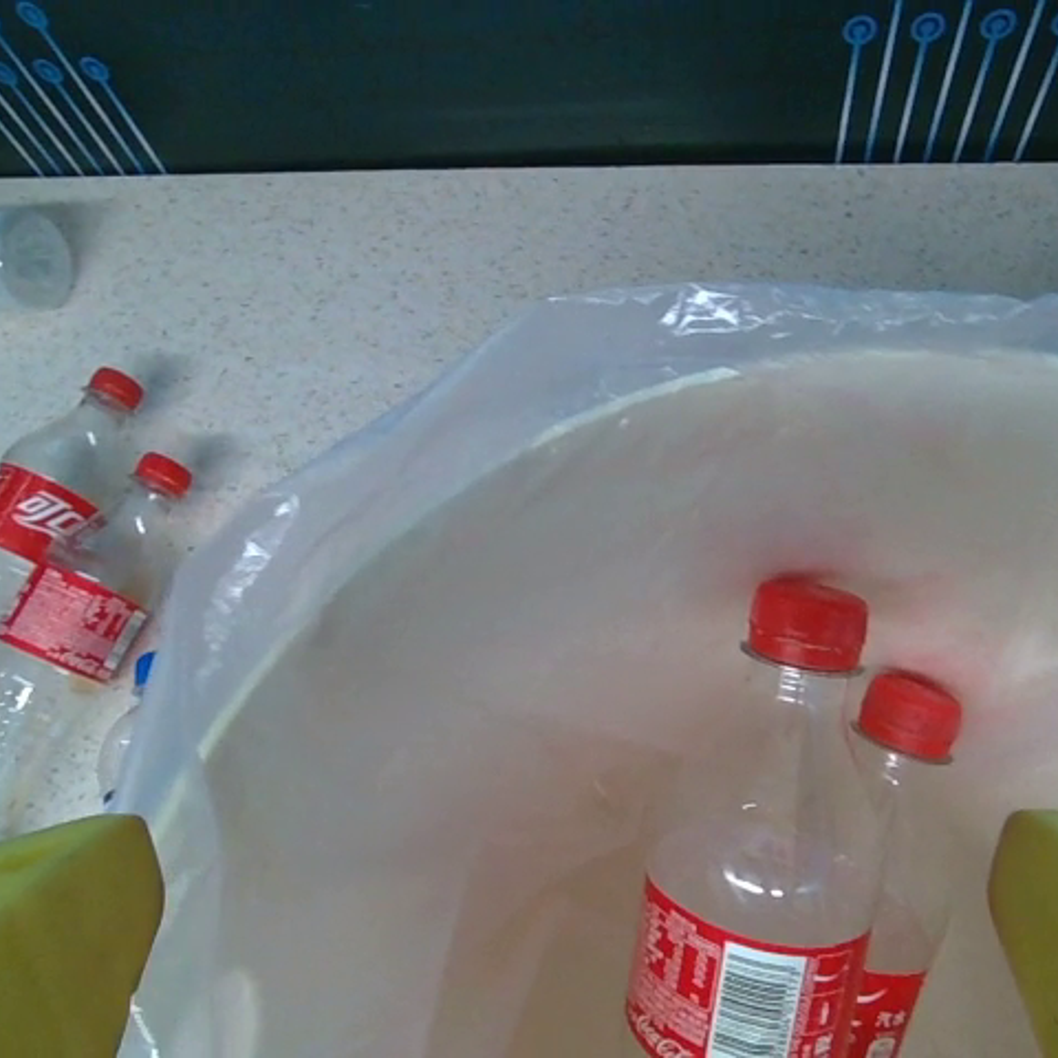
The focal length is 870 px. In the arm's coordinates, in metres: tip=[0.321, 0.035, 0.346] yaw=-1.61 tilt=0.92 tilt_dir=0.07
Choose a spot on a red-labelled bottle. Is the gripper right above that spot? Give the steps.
Red-labelled bottle: pixel (907, 726)
Spot straight below the gripper: (652, 919)
Gap right in the image ≈ 0.077 m
Gap up in the image ≈ 0.052 m
Image right, in the arm's axes = (cos(yaw), sin(yaw)) = (cos(-1.61), sin(-1.61)) = (-0.039, -0.999)
Image up, in the arm's axes = (-sin(yaw), cos(yaw)) = (0.999, -0.039)
Move = gap right × image right + gap up × image up = 0.077 × (-0.039, -0.999) + 0.052 × (0.999, -0.039) = (0.049, -0.079) m
New position = tip + move = (0.321, 0.035) + (0.049, -0.079) = (0.370, -0.044) m
Length of the move = √(0.049² + (-0.079)²) = 0.093 m
Lined up (within 0.02 m)? 0.093 ≥ 0.02, so no
